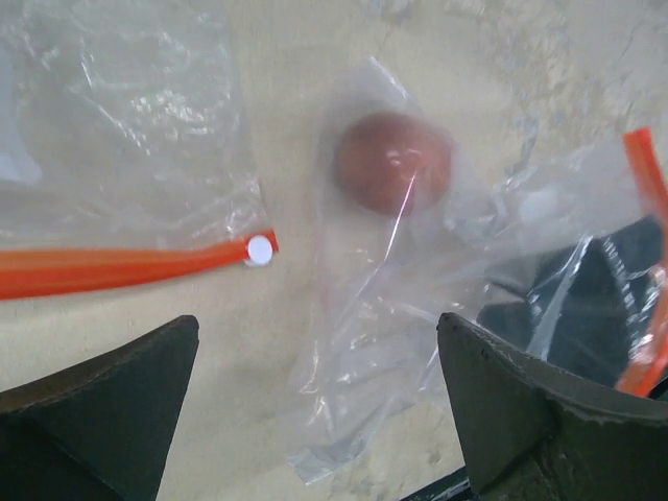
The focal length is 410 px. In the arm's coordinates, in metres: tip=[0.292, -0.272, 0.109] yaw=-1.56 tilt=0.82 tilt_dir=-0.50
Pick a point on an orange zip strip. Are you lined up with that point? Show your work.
Orange zip strip: pixel (645, 370)
Spot straight below the gripper: (245, 276)
Offset right in the image ≈ 0.155 m
Offset up in the image ≈ -0.036 m
Image right, in the arm's axes = (cos(yaw), sin(yaw)) = (cos(-1.56), sin(-1.56)) = (0.011, -1.000)
Image up, in the arm's axes = (-sin(yaw), cos(yaw)) = (1.000, 0.011)
Move = offset right × image right + offset up × image up = 0.155 × (0.011, -1.000) + (-0.036) × (1.000, 0.011) = (-0.034, -0.155) m
Target = tip + move = (0.292, -0.272) + (-0.034, -0.155) = (0.258, -0.427) m
Distance to move = √((-0.034)² + (-0.155)²) = 0.159 m
Lined up (within 0.02 m)? 0.159 ≥ 0.02, so no
